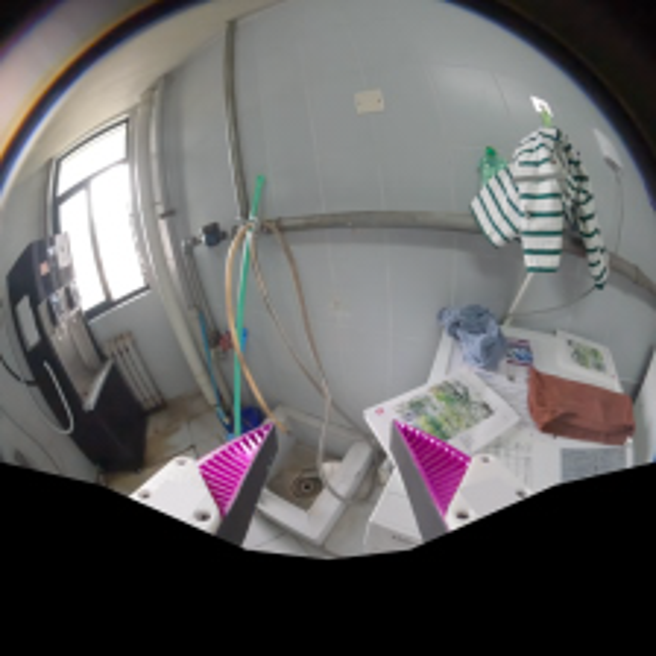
> I'm trying to figure out if the surface at (147, 203) or the grey wall at (352, 147) is closer to the camera. Which?
the grey wall at (352, 147)
> I'm trying to figure out if the surface at (364, 399) or the surface at (229, 367) is closer to the camera. Which?
the surface at (364, 399)
> I'm trying to figure out if the surface at (180, 376) or the surface at (185, 349) is closer to the camera. Which?
the surface at (185, 349)
> I'm trying to figure out if the surface at (470, 297) or the surface at (147, 303) is closer to the camera. Which?
the surface at (470, 297)
> What distance separates the surface at (180, 376) from the grey wall at (352, 147)?
2.18 metres
